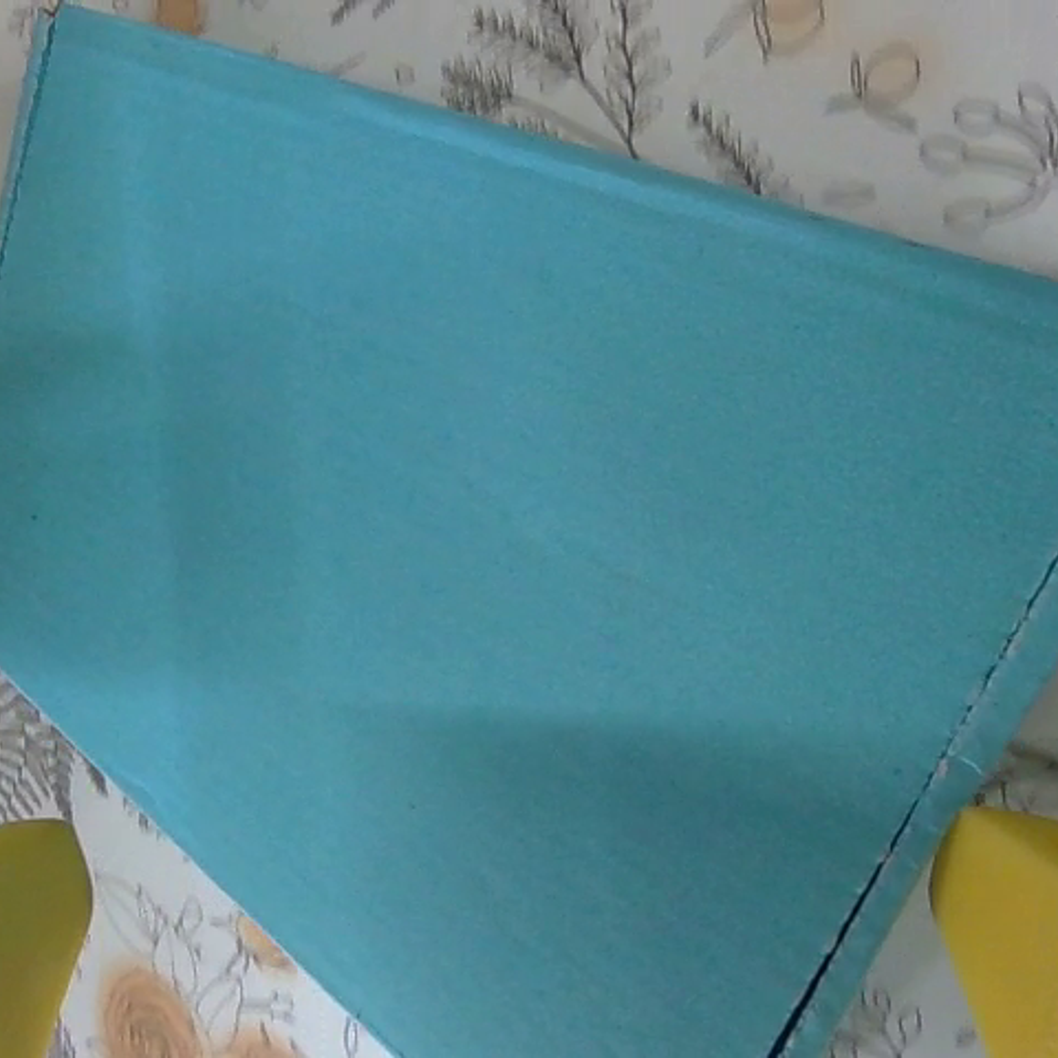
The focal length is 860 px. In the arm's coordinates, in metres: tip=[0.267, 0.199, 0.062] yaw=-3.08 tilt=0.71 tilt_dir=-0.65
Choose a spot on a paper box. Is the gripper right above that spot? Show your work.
Paper box: pixel (547, 549)
Going straight down, the gripper lands at: (589, 806)
Offset right in the image ≈ -0.005 m
Offset up in the image ≈ 0.032 m
Image right, in the arm's axes = (cos(yaw), sin(yaw)) = (cos(-3.08), sin(-3.08)) = (-0.998, -0.062)
Image up, in the arm's axes = (-sin(yaw), cos(yaw)) = (0.062, -0.998)
Move = offset right * image right + offset up * image up = -0.005 * (-0.998, -0.062) + 0.032 * (0.062, -0.998) = (0.007, -0.032) m
Goal = tip + move = (0.267, 0.199) + (0.007, -0.032) = (0.274, 0.167) m
Length of the move = sqrt(0.007^2 + (-0.032)^2) = 0.033 m
Lined up (within 0.02 m)? 0.033 >= 0.02, so no
